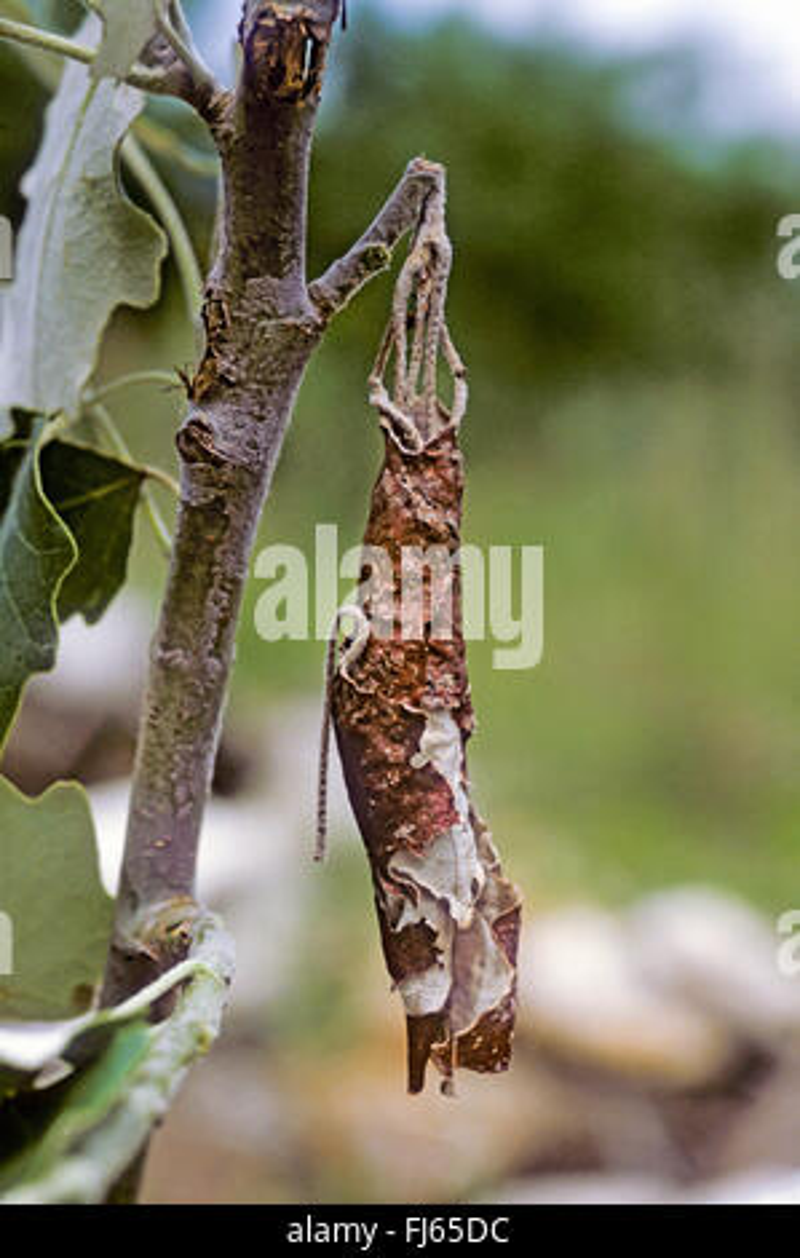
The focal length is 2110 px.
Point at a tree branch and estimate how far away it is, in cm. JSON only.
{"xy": [378, 239], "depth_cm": 14.7}
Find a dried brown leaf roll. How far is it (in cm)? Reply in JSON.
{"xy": [426, 710], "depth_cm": 14.7}
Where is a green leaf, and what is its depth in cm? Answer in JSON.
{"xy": [92, 523], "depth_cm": 18.2}
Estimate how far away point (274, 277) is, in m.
0.14
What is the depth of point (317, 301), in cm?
14.6
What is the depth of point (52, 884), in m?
0.18
